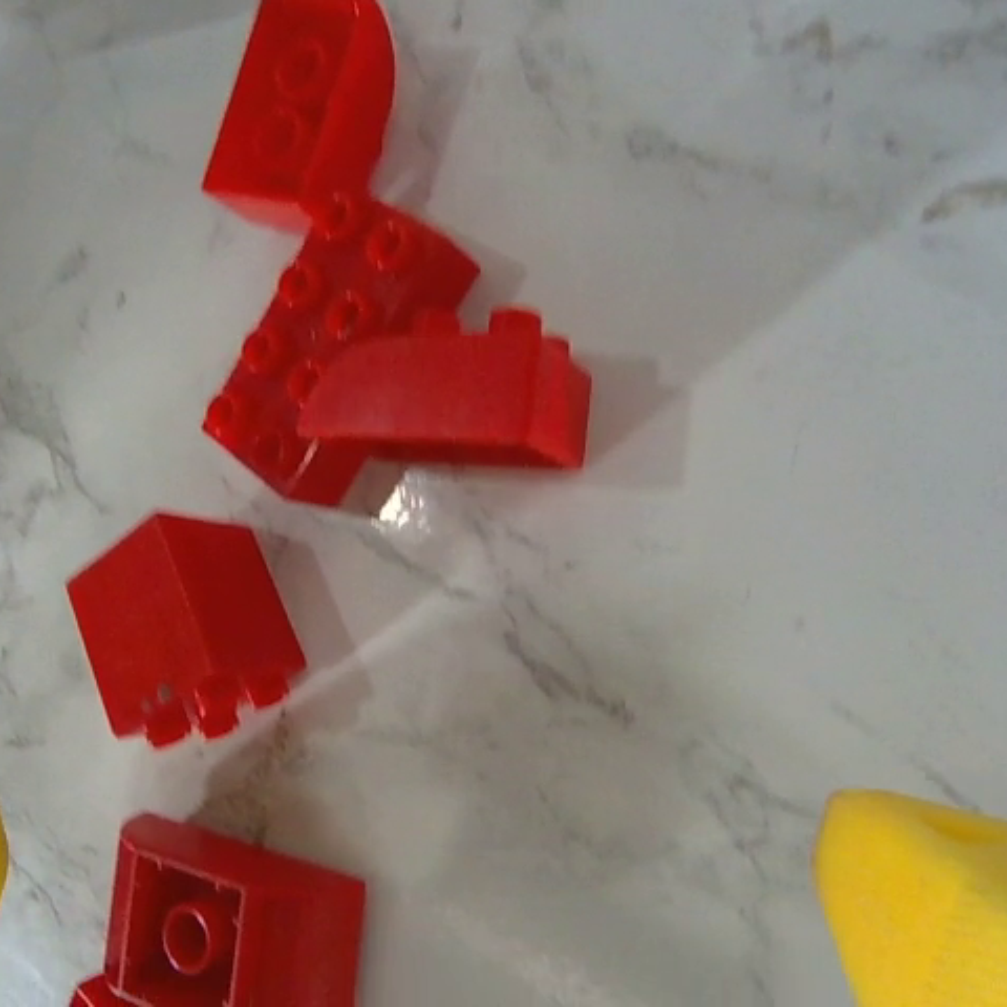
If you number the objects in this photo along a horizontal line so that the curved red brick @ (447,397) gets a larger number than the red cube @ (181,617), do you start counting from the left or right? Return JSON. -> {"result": "left"}
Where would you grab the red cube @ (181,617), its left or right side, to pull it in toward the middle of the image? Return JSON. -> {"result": "right"}
